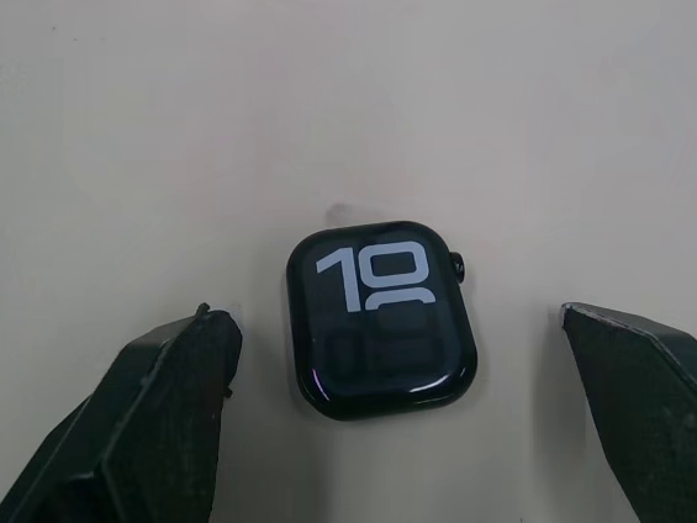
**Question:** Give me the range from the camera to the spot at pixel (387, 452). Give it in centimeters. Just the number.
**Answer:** 9.1

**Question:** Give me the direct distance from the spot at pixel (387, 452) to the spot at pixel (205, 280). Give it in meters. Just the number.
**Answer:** 0.053

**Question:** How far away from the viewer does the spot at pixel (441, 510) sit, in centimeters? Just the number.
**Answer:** 8.7

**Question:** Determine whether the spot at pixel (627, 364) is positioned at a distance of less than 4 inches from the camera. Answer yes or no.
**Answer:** Yes

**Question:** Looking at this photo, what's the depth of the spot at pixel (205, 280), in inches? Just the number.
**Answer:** 4.3

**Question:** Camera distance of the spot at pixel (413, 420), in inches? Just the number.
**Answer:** 3.7

